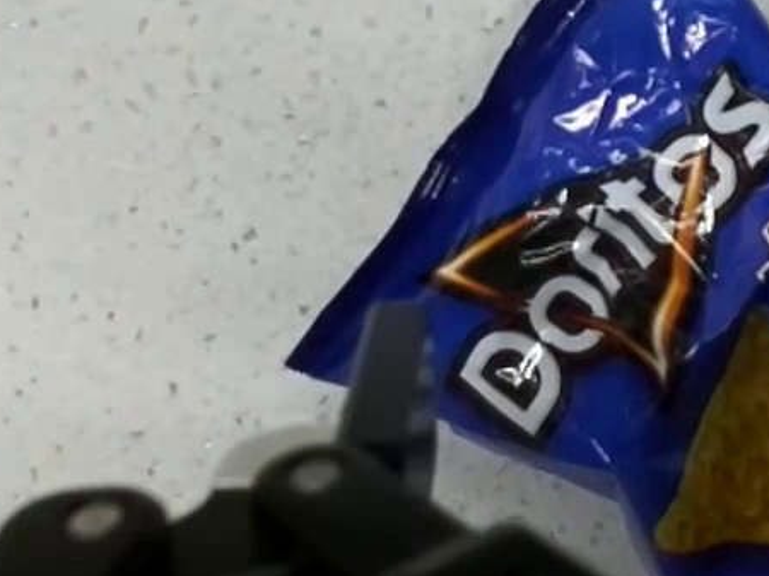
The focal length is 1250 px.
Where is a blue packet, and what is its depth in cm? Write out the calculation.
Position in the image: (638, 170)
Edges: (469, 114), (746, 308)
Size in pixels = sqrt((746 - 469)**2 + (308 - 114)**2) = 338 px
Actual size ~ 7.0 cm
Distance from the camera = focal length * actual size / size in pixels = 1250 * 7.0 / 338 = 25.9 cm
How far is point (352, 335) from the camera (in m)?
0.27
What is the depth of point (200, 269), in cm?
28.5
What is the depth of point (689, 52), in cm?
24.0
